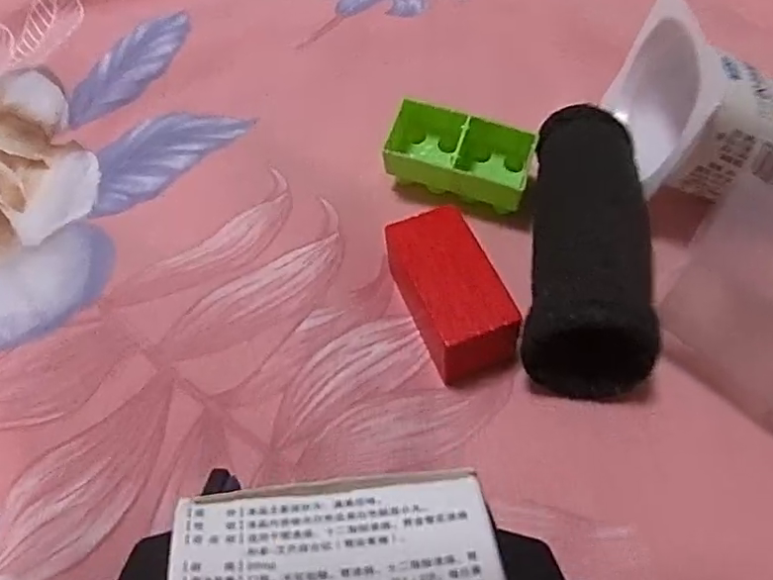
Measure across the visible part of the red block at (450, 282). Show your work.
Real size ≈ 4.3 cm
Edge pixels: (418, 214), (490, 367)
Size in the image = √((490 - 418)² + (367 - 214)²) = 169 px
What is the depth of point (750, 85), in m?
0.141
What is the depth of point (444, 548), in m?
0.072
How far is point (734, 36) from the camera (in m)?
0.240
